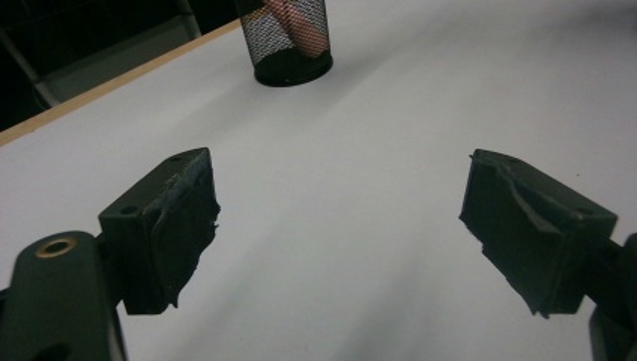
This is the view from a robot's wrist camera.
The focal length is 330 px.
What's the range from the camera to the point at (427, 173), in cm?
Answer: In camera coordinates, the point at (427, 173) has a depth of 20 centimeters.
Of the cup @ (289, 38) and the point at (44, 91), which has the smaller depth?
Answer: Of the cup @ (289, 38) and the point at (44, 91), the shallower in depth is the cup @ (289, 38).
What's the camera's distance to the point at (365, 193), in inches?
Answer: The point at (365, 193) is at a depth of 8 inches.
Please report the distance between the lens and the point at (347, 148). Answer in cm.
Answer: The point at (347, 148) has a depth from the camera of 23 centimeters.
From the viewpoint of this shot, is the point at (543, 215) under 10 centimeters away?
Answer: yes
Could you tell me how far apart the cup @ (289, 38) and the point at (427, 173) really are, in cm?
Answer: The cup @ (289, 38) and the point at (427, 173) are 17 centimeters apart.
